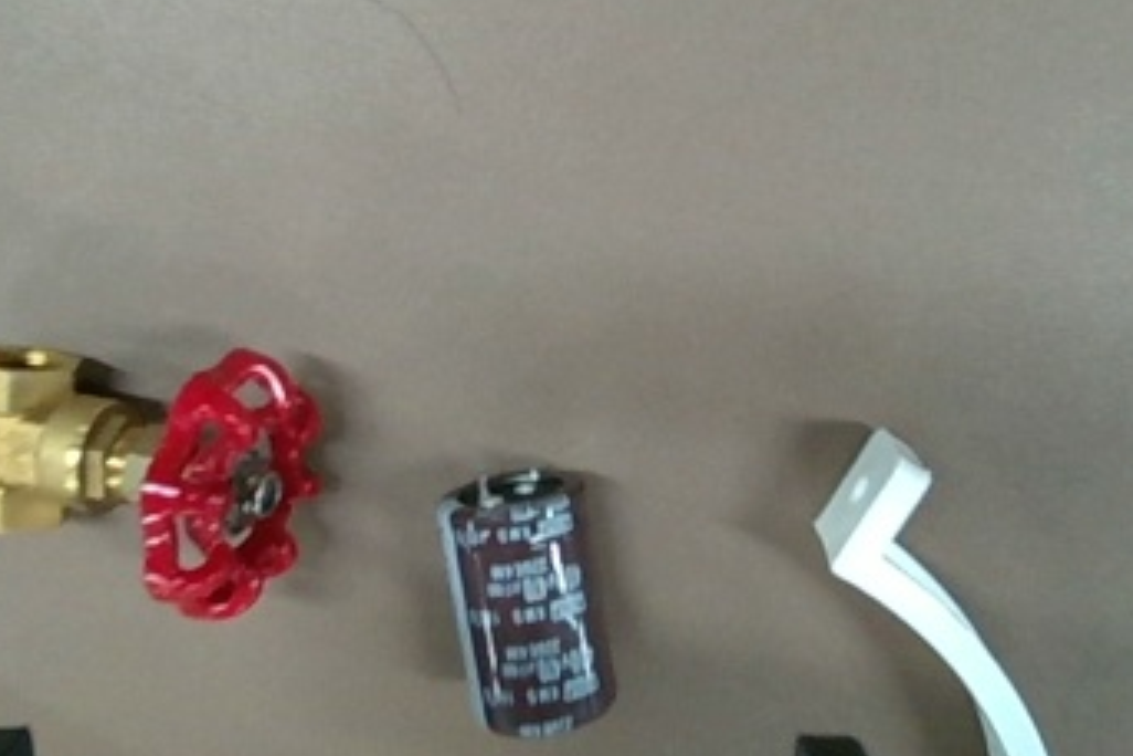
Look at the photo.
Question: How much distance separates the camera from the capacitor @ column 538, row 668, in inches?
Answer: 9.7

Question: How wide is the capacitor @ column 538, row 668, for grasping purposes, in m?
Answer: 0.027

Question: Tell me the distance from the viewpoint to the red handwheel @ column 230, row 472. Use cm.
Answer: 23.6

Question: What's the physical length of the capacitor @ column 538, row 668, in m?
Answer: 0.050

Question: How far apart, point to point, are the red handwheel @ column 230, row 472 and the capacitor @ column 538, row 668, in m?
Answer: 0.070

